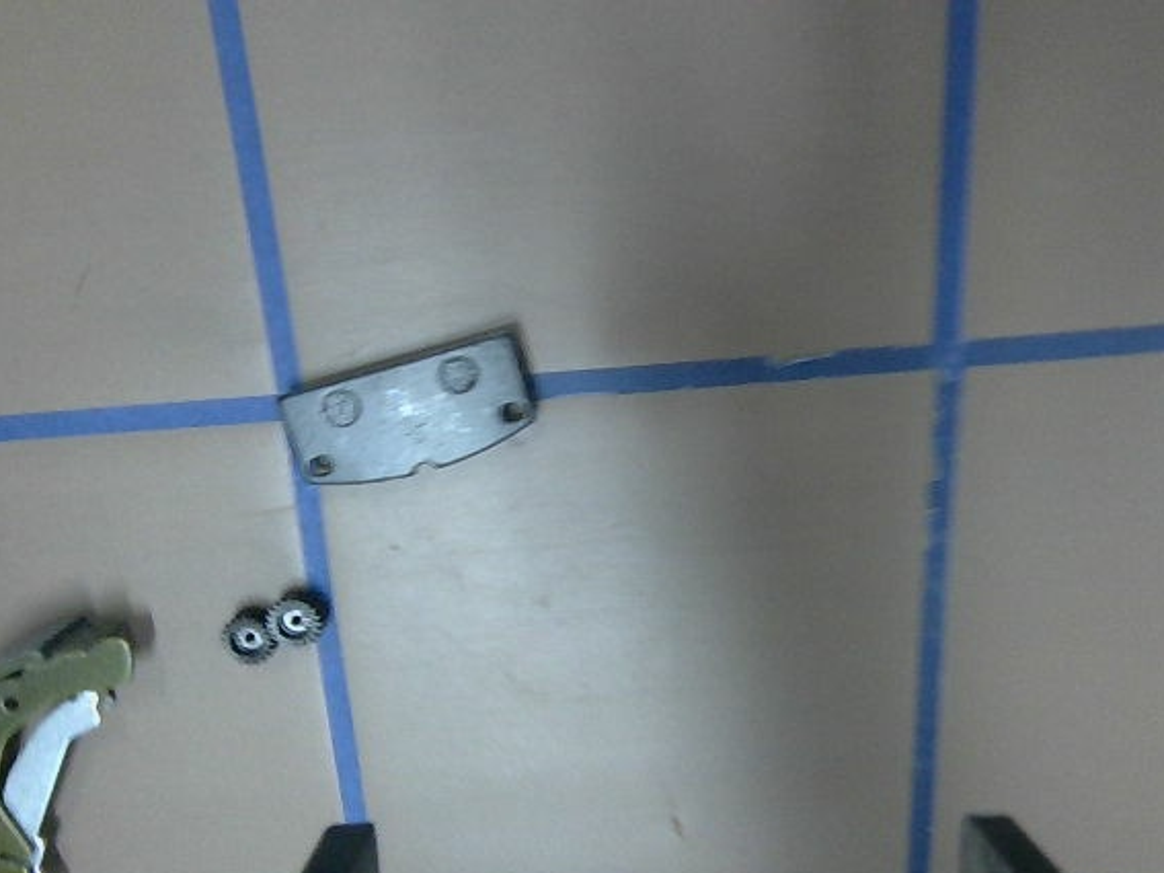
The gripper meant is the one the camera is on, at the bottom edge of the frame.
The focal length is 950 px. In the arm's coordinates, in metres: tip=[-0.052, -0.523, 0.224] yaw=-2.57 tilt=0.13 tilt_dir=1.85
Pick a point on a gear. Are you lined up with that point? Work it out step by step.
Gear: pixel (298, 621)
Where the gripper would land: (644, 515)
Offset right in the image ~ -0.137 m
Offset up in the image ~ -0.041 m
Image right, in the arm's axes = (cos(yaw), sin(yaw)) = (cos(-2.57), sin(-2.57)) = (-0.841, -0.541)
Image up, in the arm's axes = (-sin(yaw), cos(yaw)) = (0.541, -0.841)
Move = offset right * image right + offset up * image up = -0.137 * (-0.841, -0.541) + (-0.041) * (0.541, -0.841) = (0.093, 0.109) m
Goal = tip + move = (-0.052, -0.523) + (0.093, 0.109) = (0.041, -0.414) m
Distance to move = sqrt(0.093**2 + 0.109**2) = 0.143 m
Lined up (within 0.02 m)? 0.143 >= 0.02, so no
